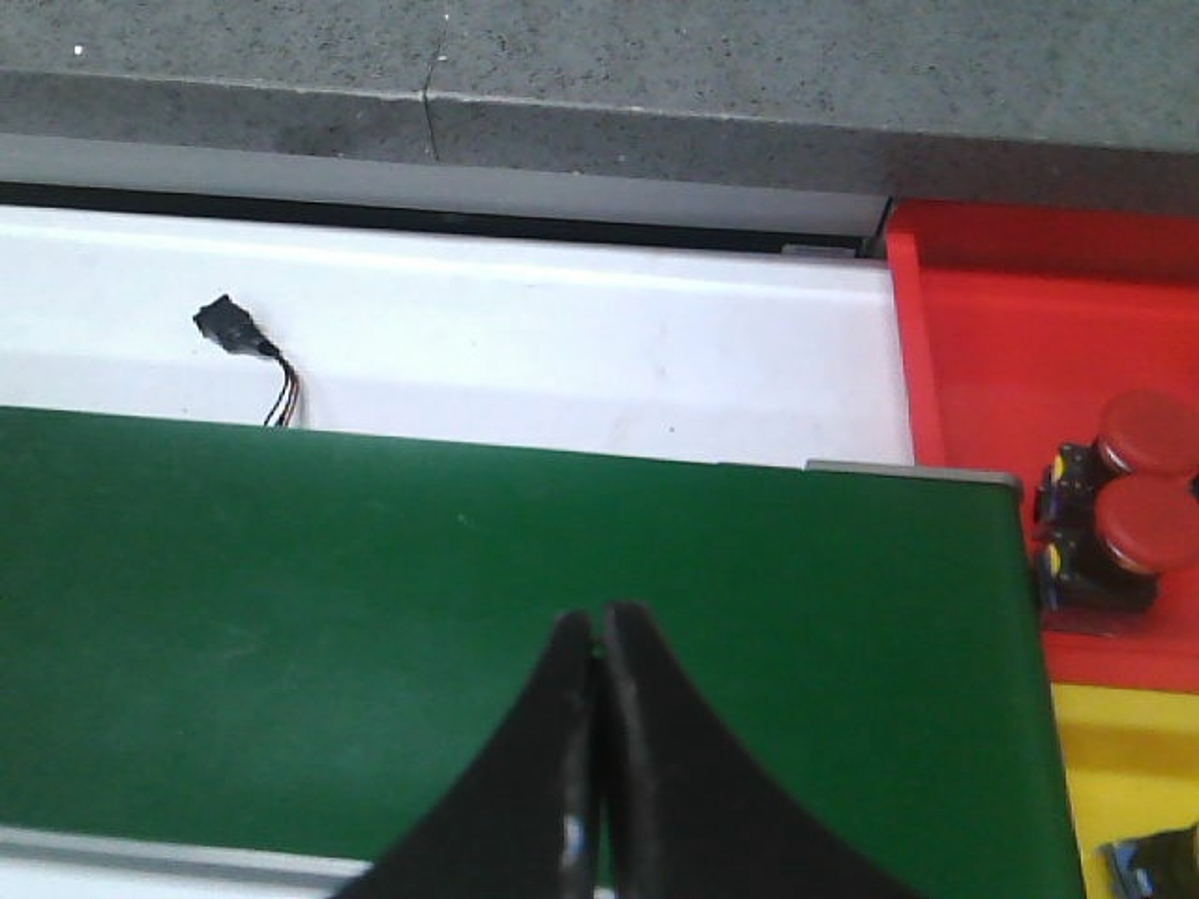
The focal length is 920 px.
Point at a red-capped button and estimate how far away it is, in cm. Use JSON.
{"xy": [1147, 514], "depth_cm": 32.1}
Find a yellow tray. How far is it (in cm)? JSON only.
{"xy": [1130, 740], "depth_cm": 33.2}
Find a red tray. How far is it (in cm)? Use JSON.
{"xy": [1038, 313], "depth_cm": 46.5}
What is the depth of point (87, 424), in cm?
34.4
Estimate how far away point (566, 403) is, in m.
0.437
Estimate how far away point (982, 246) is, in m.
0.464
